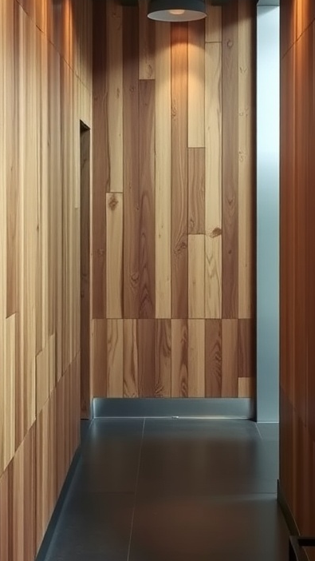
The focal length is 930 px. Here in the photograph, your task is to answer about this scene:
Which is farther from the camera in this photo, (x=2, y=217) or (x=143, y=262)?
(x=143, y=262)

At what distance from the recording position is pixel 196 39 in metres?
7.04

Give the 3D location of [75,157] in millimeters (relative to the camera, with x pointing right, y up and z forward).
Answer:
(-506, 759, 5714)

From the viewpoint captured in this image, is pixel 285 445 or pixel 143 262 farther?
pixel 143 262

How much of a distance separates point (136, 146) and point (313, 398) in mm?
3706

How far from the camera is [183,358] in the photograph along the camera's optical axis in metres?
7.19

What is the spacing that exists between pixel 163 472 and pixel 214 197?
2333 mm

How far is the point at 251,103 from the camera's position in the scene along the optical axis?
7.06 m

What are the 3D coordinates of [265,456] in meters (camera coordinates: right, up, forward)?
(0.70, -1.14, 6.02)

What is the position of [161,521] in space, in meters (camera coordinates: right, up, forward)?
(0.02, -1.24, 4.79)

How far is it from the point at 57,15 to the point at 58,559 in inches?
105

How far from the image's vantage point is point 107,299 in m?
7.17

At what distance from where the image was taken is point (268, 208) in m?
6.98

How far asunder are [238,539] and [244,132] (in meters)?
3.50

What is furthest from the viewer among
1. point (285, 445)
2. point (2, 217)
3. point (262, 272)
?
point (262, 272)

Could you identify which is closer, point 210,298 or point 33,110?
point 33,110

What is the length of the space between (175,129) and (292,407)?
10.5 feet

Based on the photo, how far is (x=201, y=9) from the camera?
20.4 feet

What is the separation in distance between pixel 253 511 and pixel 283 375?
2.47 ft

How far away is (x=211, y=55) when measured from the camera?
705 centimetres

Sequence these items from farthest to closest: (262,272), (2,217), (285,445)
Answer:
1. (262,272)
2. (285,445)
3. (2,217)

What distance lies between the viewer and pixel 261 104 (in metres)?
6.93

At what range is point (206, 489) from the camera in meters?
5.32
